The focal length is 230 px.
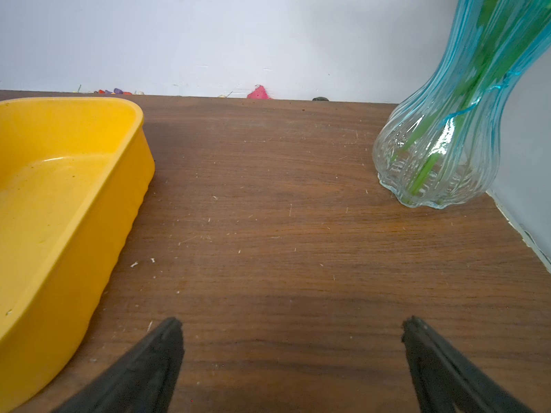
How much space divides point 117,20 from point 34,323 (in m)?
0.389

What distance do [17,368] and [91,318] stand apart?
57 mm

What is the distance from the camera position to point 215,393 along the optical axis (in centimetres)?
14.8

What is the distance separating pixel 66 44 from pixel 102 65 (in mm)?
46

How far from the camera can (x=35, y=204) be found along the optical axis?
0.241 metres

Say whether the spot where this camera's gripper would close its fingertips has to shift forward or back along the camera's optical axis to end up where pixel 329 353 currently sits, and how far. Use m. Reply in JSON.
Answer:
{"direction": "forward", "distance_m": 0.063}

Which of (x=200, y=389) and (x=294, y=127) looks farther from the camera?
(x=294, y=127)

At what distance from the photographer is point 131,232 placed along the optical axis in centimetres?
22.6

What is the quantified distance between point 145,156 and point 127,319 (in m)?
0.136

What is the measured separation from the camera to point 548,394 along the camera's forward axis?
14.0 centimetres

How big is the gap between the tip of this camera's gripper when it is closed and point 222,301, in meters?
0.102

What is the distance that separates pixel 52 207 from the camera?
0.238 metres

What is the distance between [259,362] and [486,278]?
0.654ft

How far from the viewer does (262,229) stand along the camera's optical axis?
22.6cm

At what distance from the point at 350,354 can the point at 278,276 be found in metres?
0.074

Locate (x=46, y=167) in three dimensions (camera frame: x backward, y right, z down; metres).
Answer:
(-0.272, -0.252, -0.040)

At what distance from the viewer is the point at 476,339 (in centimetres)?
16.1

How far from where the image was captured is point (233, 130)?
337mm

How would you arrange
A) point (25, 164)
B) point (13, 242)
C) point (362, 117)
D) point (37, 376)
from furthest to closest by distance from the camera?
point (362, 117) > point (25, 164) > point (13, 242) > point (37, 376)

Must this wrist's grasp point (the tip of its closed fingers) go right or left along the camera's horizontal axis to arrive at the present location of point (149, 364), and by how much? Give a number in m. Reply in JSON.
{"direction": "left", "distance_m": 0.047}

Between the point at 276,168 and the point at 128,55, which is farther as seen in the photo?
the point at 128,55

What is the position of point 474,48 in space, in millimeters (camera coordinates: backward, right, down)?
(-156, 143, -106)

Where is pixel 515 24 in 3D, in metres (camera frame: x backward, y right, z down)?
(-0.135, 0.151, -0.107)

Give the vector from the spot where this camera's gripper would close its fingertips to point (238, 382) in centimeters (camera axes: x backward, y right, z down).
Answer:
(-5.5, -3.0, 5.5)

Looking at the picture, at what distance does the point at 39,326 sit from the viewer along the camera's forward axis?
0.127m

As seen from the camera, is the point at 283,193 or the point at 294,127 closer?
the point at 283,193

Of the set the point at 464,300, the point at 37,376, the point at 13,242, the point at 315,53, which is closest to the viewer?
the point at 37,376
